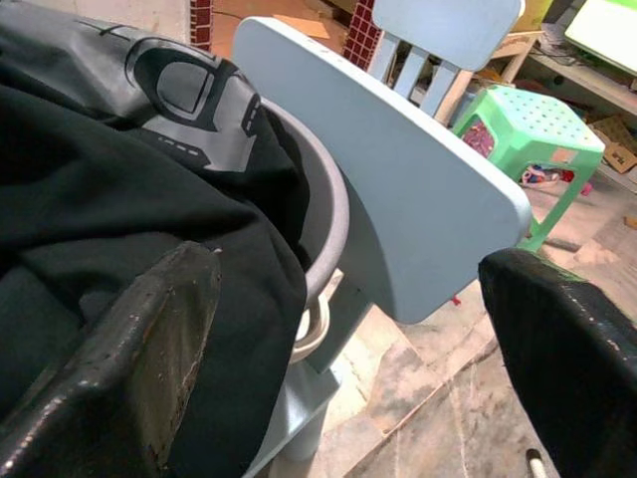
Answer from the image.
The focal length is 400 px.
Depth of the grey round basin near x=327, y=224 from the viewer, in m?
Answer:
0.336 m
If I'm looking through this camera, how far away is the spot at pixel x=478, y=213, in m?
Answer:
0.341 m
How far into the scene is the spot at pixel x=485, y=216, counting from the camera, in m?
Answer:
0.338 m
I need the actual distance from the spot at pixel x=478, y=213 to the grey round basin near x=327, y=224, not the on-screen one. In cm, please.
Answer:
12.9 cm
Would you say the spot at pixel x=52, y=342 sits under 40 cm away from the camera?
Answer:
yes
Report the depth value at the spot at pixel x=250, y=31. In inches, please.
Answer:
17.9 in
